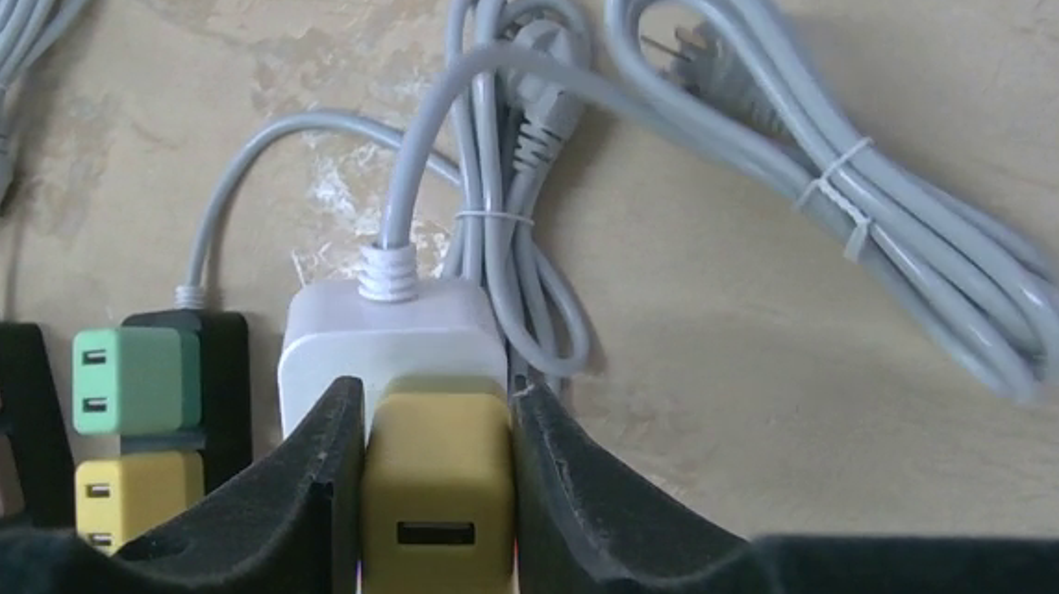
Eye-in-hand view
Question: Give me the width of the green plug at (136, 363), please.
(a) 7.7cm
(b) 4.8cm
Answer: (b) 4.8cm

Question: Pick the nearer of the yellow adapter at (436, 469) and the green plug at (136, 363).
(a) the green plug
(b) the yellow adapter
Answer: (b) the yellow adapter

